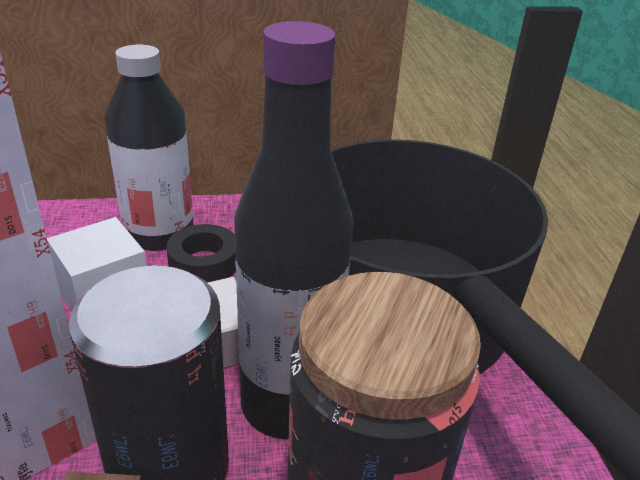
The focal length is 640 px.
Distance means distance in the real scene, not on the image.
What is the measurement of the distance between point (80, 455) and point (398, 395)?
0.732 feet

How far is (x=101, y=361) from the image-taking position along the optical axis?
262 mm

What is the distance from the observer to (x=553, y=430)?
39.1cm

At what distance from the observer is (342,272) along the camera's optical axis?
321 millimetres

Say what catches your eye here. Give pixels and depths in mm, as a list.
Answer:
- can [154, 373]: 266 mm
- bottle [287, 218]: 291 mm

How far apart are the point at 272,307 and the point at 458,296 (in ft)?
0.362

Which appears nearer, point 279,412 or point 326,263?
point 326,263

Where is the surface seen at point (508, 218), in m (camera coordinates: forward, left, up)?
(0.468, -0.139, 0.016)

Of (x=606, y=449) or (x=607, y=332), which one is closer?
(x=606, y=449)

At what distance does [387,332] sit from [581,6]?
10.835ft

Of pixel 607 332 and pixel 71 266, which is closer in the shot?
pixel 71 266

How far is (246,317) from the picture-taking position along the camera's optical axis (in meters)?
0.334

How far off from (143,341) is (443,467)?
0.134m

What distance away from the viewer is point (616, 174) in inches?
95.05

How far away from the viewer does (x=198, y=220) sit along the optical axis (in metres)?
0.558

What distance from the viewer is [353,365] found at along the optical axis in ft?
0.767

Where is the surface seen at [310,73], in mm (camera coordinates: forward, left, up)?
(262, 4, 69)

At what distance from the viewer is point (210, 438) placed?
12.32 inches
